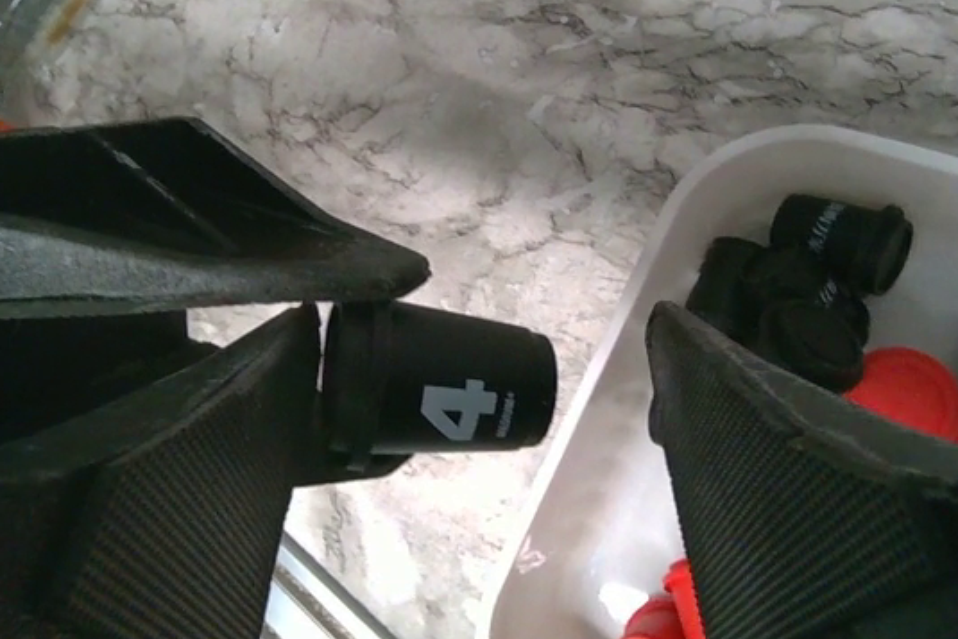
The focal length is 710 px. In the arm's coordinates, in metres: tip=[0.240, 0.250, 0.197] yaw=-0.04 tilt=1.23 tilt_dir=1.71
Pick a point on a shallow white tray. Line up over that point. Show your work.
Shallow white tray: at (595, 548)
Where the gripper would land: (467, 325)
Offset right in the image ≈ -0.038 m (measured parallel to the ground, though from here the point appears right of the landing spot)
Offset up in the image ≈ -0.063 m
Image right, in the arm's axes = (cos(yaw), sin(yaw)) = (cos(-0.04), sin(-0.04)) = (0.999, -0.040)
Image up, in the arm's axes = (-sin(yaw), cos(yaw)) = (0.040, 0.999)
Move = offset right × image right + offset up × image up = -0.038 × (0.999, -0.040) + (-0.063) × (0.040, 0.999) = (-0.040, -0.061) m
New position = tip + move = (0.240, 0.250) + (-0.040, -0.061) = (0.200, 0.189) m
Length of the move = √((-0.040)² + (-0.061)²) = 0.073 m
Lined up before the move (within 0.02 m)? 0.073 ≥ 0.02, so no
